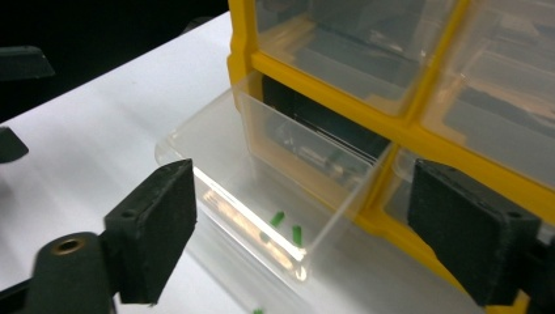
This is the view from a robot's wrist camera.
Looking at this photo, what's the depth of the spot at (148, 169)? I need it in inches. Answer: 11.7
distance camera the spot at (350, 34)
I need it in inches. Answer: 6.1
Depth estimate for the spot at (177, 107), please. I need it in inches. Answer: 14.1
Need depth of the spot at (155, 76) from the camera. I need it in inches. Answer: 15.6
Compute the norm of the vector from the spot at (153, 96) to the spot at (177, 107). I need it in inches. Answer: 1.7
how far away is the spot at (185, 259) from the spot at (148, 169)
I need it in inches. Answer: 4.4
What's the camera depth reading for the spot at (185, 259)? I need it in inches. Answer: 9.3
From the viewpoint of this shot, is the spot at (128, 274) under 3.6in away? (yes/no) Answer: Yes.
